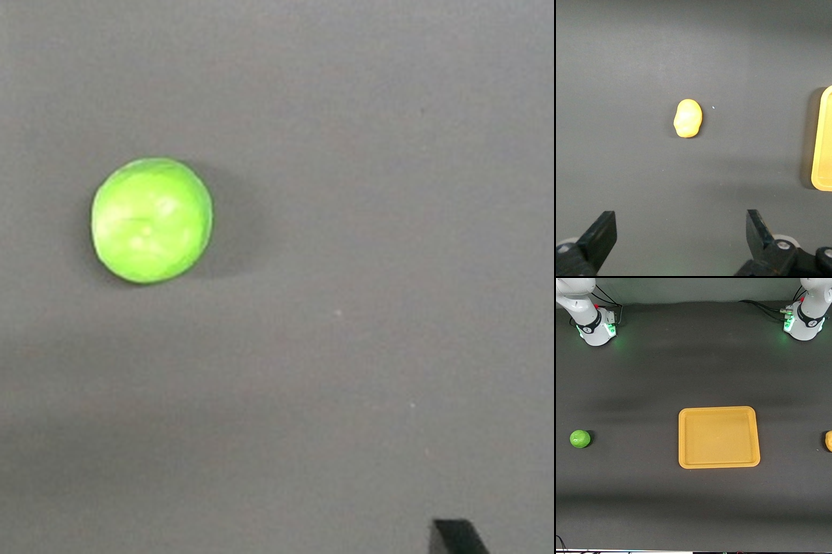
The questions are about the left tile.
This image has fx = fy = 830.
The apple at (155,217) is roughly 7.4 centimeters across.
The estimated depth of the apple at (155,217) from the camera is 48.9 centimeters.
